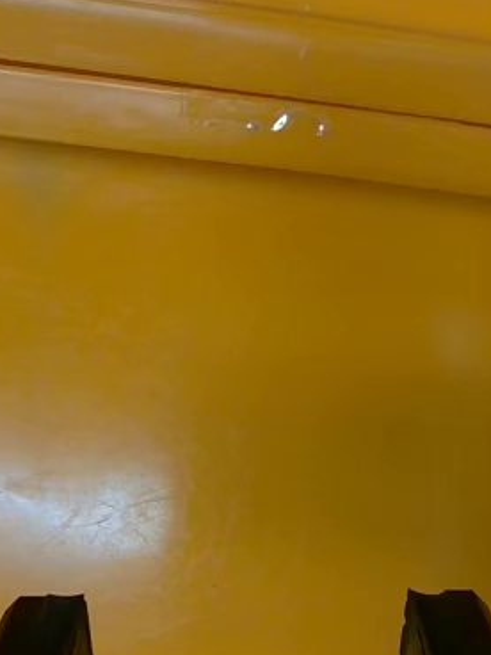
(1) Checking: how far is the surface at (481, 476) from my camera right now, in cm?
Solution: Approximately 26.2 cm
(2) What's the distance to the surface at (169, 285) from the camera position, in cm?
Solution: Approximately 23.2 cm
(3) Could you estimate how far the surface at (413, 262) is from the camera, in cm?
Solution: Approximately 23.0 cm
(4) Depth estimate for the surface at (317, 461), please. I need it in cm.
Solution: Approximately 25.9 cm
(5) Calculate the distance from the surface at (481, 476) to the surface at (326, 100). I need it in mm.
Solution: Approximately 170 mm
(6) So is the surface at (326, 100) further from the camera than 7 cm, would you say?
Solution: Yes
